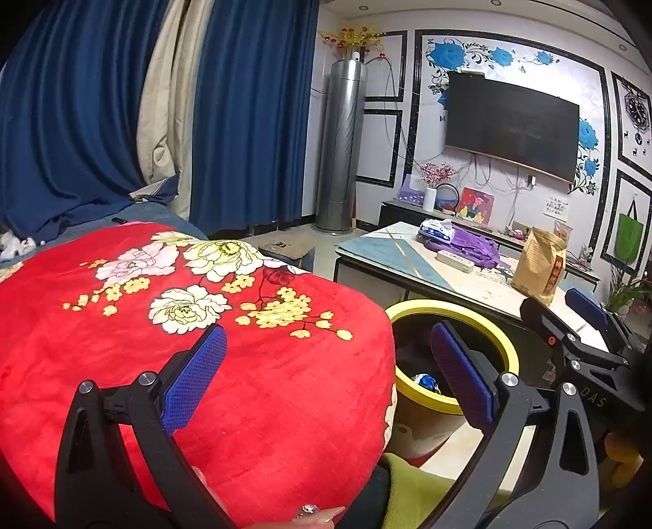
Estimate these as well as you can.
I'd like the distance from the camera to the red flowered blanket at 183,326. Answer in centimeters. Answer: 25.3 cm
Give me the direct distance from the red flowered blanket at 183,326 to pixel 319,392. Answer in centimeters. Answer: 17.3 cm
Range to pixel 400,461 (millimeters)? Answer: 232 mm
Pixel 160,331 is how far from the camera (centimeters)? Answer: 23.5 cm
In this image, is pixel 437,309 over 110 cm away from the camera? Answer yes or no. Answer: no
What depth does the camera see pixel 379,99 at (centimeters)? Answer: 216.3 cm
